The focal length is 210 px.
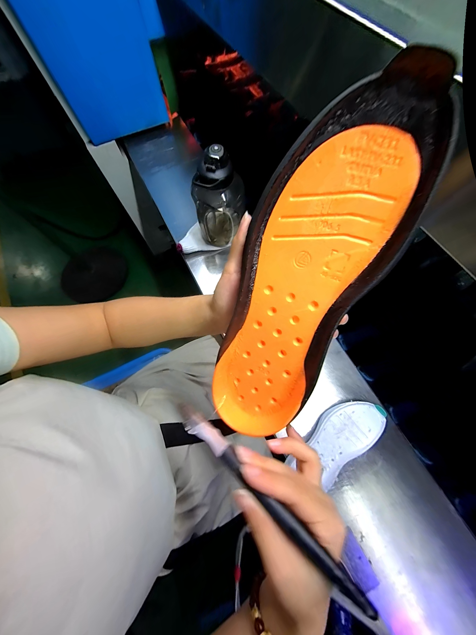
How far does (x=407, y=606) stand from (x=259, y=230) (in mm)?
623

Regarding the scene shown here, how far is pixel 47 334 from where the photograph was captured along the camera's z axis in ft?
0.710

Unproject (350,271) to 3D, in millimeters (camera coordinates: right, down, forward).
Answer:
(93, -38, 177)

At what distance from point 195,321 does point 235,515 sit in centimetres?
40.3

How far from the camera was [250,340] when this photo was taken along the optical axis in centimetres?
21.8

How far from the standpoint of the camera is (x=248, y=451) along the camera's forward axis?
0.583 ft

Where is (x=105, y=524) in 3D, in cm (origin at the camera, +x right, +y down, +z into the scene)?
(-9.4, 14.7, 15.2)

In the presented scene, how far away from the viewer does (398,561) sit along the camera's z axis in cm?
36.9

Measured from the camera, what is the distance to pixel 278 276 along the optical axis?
0.196m

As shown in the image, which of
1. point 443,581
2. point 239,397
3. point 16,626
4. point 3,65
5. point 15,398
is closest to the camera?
point 16,626

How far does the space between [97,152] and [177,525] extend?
1086mm

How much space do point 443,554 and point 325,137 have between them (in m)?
0.650

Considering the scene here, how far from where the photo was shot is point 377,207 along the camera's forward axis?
0.159 m

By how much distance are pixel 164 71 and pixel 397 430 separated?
48.00 inches

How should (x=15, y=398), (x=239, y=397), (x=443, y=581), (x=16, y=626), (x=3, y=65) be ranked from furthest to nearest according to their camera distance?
(x=3, y=65) → (x=443, y=581) → (x=239, y=397) → (x=15, y=398) → (x=16, y=626)

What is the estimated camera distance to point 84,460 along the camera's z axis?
0.543ft

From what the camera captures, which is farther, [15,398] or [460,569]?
[460,569]

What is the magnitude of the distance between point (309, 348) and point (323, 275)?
0.067 meters

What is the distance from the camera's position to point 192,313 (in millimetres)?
251

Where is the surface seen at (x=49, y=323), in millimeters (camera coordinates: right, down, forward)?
(-199, 6, 226)

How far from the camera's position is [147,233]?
1.137 meters

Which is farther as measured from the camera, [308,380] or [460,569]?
[460,569]

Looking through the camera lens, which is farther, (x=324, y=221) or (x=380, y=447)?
(x=380, y=447)
